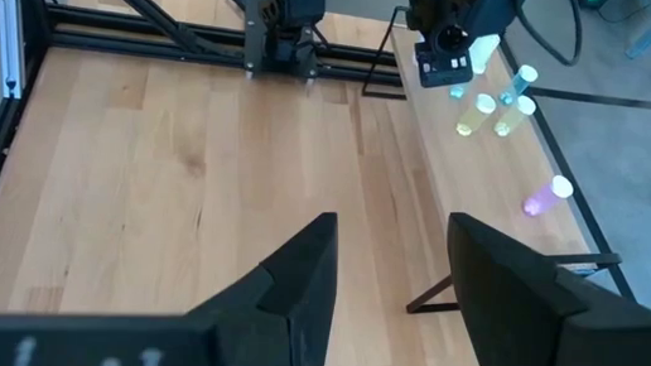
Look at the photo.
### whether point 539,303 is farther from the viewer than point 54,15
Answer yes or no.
no

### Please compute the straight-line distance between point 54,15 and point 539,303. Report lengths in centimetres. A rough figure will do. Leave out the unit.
79

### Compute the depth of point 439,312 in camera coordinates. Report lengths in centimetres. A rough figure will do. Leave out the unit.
57

